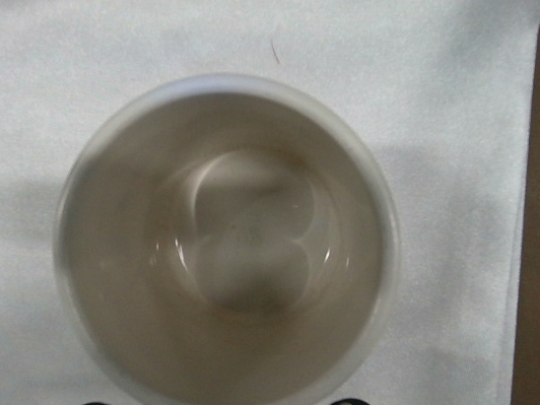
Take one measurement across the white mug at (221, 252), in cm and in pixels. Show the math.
Physical size ≈ 11.3 cm
Edges: (76, 325), (380, 173)
Apparent size = √((380 - 76)² + (325 - 173)²) = 340 px
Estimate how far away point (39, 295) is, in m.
0.20
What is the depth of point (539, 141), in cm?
16.9
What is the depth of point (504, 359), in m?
0.17
